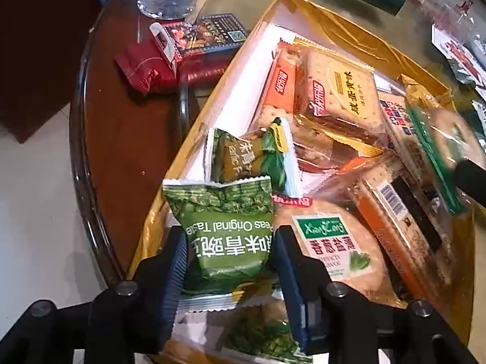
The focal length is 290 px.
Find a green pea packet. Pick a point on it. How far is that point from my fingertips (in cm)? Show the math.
Where the fingertips would meet: at (228, 238), depth ≈ 13.1 cm
Green pea packet: at (225, 220), depth ≈ 11.5 cm
Forward = object depth - fingertip depth = 11.5 - 13.1 = -1.6 cm
Right of the fingertips ≈ -0.1 cm
Down from the fingertips ≈ -1.2 cm
Total distance = √(forward² + right² + down²) = √((-1.6)² + (-0.1)² + (-1.2)²) = 2.0 cm
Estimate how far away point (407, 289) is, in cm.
14.4
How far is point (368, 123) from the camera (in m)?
0.189
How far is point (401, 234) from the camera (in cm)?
14.9
